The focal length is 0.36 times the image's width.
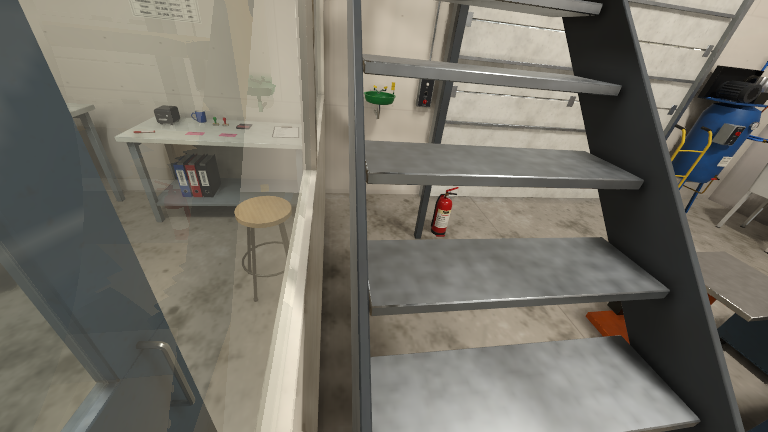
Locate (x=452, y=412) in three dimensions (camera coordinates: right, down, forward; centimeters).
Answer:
(14.5, 41.5, 61.3)

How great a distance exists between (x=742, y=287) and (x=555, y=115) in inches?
90.60

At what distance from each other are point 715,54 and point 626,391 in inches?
173.38

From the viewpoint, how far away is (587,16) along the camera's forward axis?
37.56 inches

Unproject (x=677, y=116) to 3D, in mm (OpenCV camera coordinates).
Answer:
(3494, -1185, 3458)

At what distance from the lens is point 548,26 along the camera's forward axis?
2751mm

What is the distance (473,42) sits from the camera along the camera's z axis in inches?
107.42

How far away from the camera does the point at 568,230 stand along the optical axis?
127.97 inches

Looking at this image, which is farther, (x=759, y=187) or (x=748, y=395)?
(x=759, y=187)

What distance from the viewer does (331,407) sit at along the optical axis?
1.50 metres

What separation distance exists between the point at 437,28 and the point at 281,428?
310.5 cm

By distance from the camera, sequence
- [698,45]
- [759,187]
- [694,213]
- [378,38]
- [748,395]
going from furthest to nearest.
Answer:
1. [694,213]
2. [759,187]
3. [698,45]
4. [378,38]
5. [748,395]

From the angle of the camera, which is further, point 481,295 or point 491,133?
point 491,133

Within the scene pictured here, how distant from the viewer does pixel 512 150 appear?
2.863ft

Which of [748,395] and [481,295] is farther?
[748,395]

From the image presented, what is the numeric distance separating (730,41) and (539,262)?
4625mm

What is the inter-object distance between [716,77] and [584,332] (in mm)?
3512

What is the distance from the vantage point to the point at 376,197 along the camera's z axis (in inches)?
135.97

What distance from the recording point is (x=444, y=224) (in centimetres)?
283.8

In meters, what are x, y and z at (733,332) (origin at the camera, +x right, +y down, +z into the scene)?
(2.423, 0.808, 2.014)

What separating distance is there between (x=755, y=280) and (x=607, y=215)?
5.046 feet

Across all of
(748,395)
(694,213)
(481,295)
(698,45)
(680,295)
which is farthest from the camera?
(694,213)

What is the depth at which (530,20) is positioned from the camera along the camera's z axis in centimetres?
270.1
